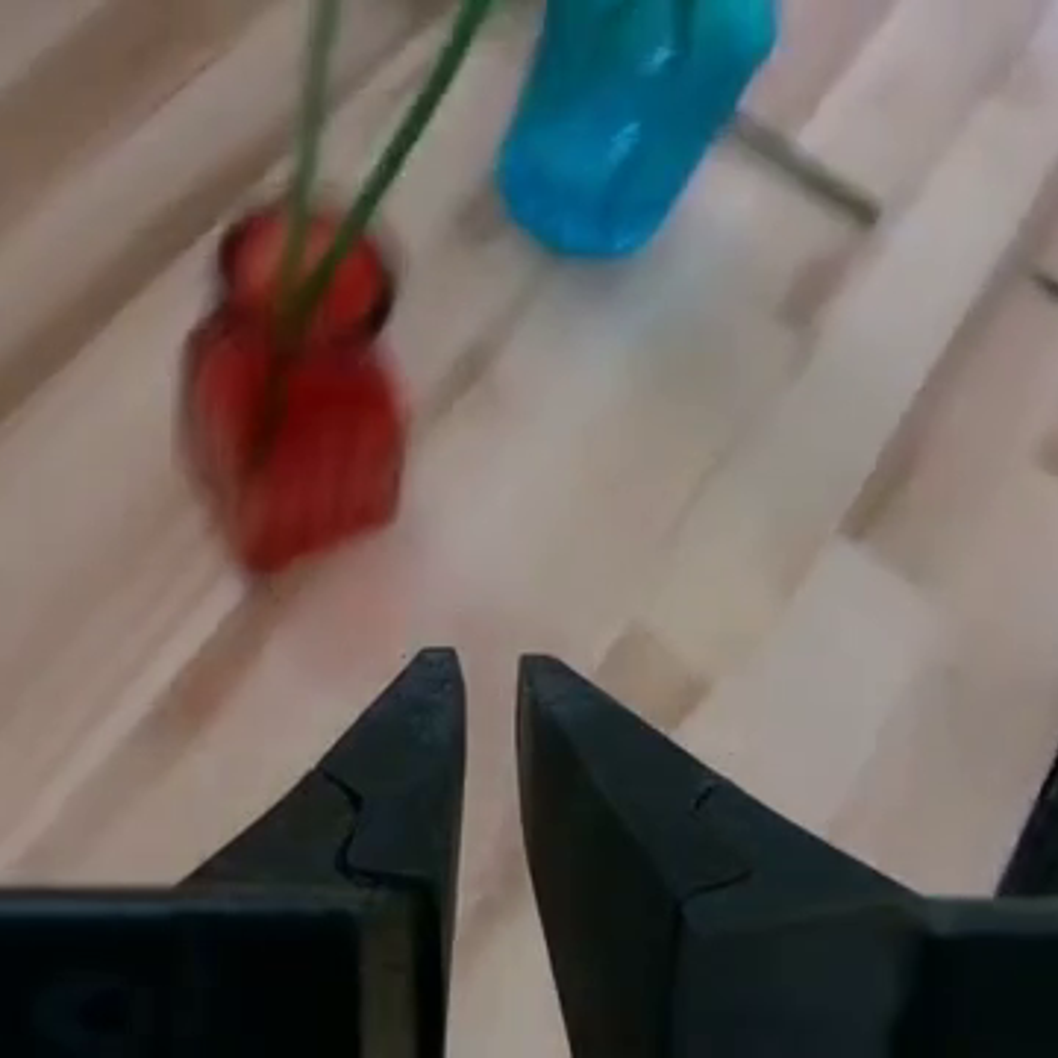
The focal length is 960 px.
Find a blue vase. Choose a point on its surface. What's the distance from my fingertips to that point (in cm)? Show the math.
Where the fingertips would meet: at (500, 703), depth ≈ 11.0 cm
Blue vase: at (645, 69), depth ≈ 26.3 cm
Forward = object depth − fingertip depth = 26.3 − 11.0 = 15.3 cm
Right of the fingertips ≈ 5.5 cm
Down from the fingertips ≈ -14.9 cm
Total distance = √(forward² + right² + down²) = √(15.3² + 5.5² + (-14.9)²) = 22.1 cm
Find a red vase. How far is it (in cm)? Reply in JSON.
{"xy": [292, 480], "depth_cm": 23.3}
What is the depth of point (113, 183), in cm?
31.2
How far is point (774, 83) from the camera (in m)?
0.370
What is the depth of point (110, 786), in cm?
25.5
